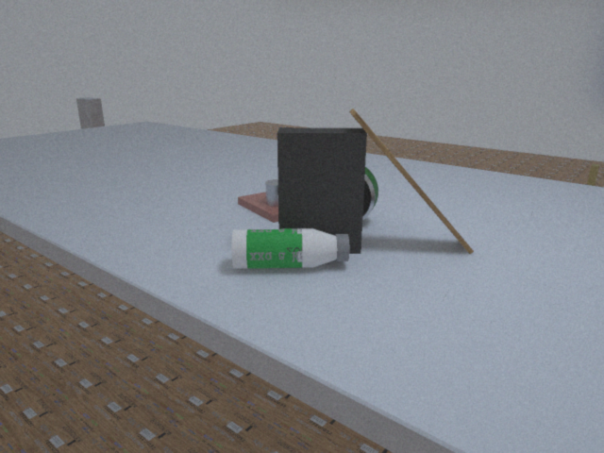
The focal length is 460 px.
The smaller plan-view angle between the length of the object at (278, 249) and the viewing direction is 88 deg.
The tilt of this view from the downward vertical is 70 deg.
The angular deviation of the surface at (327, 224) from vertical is 0 deg.
